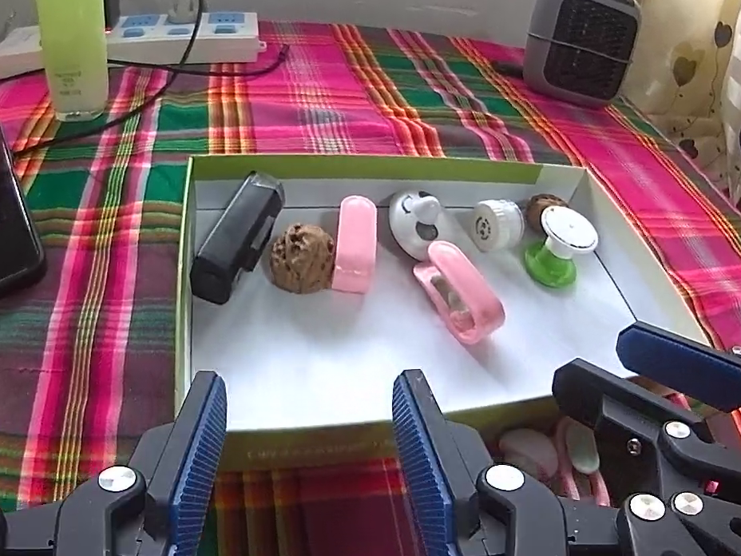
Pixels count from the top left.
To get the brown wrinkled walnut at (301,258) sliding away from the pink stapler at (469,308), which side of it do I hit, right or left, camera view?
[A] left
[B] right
[B]
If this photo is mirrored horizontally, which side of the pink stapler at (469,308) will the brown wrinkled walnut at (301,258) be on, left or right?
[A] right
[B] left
[A]
